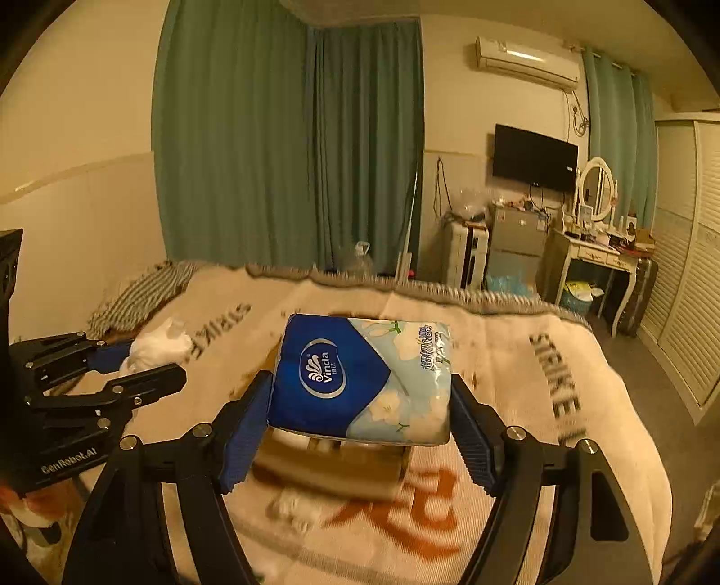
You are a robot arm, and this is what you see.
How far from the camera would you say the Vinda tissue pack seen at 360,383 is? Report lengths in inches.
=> About 4.1 in from the camera.
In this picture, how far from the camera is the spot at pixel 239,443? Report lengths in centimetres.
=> Roughly 7.5 cm from the viewpoint.
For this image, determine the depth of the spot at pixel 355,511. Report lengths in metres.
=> About 0.266 m.
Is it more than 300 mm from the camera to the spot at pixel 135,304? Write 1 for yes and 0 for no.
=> 1
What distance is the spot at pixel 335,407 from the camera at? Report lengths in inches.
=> Roughly 4.0 in.
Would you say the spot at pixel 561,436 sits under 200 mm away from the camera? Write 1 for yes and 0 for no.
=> 0
